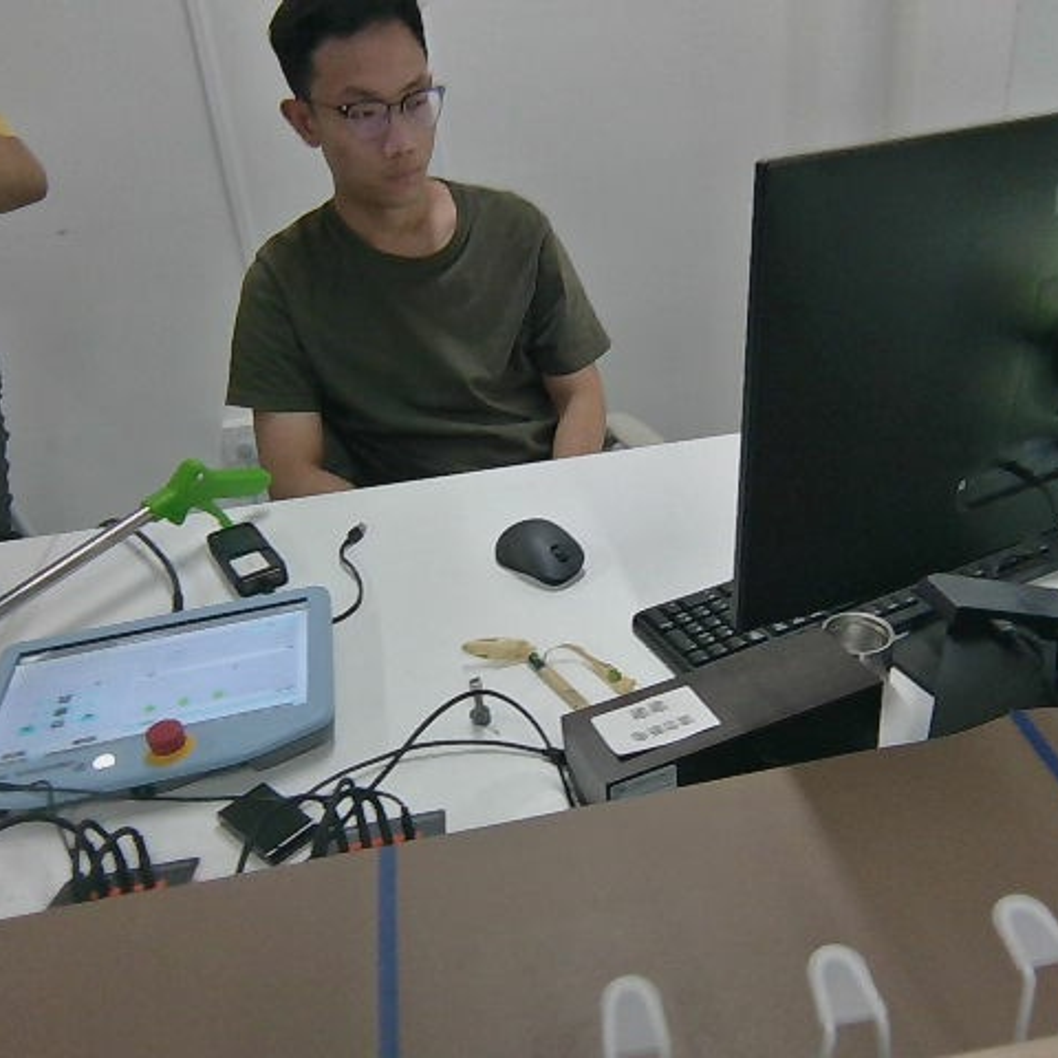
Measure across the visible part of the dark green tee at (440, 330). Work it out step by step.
Actual size ~ 50.0 cm
Opposite edges: (233, 362), (590, 307)
Apparent size = sqrt((590 - 233)**2 + (362 - 307)**2) = 361 px
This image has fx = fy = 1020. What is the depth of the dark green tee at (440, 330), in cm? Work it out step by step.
Distance from the camera = focal length * actual size / apparent size = 1020 * 50.0 / 361 = 141.3 cm
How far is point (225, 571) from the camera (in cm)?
106.2
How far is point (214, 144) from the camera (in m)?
2.126
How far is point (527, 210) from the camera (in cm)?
141.7
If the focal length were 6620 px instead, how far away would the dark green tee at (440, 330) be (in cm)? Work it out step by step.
Distance from the camera = focal length * actual size / apparent size = 6620 * 50.0 / 361 = 916.9 cm
